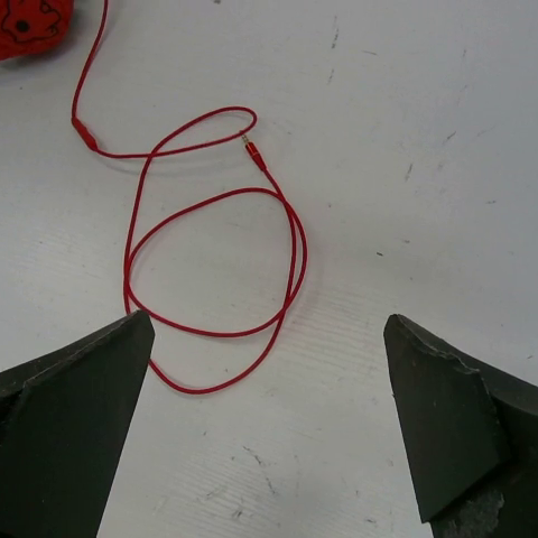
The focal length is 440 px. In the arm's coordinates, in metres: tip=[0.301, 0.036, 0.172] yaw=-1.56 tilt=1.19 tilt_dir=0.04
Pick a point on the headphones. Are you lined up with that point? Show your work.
Headphones: pixel (6, 28)
Spot straight below the gripper: (291, 368)
Error right in the image ≈ -0.217 m
Error up in the image ≈ 0.248 m
Image right, in the arm's axes = (cos(yaw), sin(yaw)) = (cos(-1.56), sin(-1.56)) = (0.011, -1.000)
Image up, in the arm's axes = (-sin(yaw), cos(yaw)) = (1.000, 0.011)
Move = error right × image right + error up × image up = -0.217 × (0.011, -1.000) + 0.248 × (1.000, 0.011) = (0.246, 0.220) m
New position = tip + move = (0.301, 0.036) + (0.246, 0.220) = (0.547, 0.256) m
Length of the move = √(0.246² + 0.220²) = 0.330 m
Lined up (within 0.02 m)? 0.330 ≥ 0.02, so no
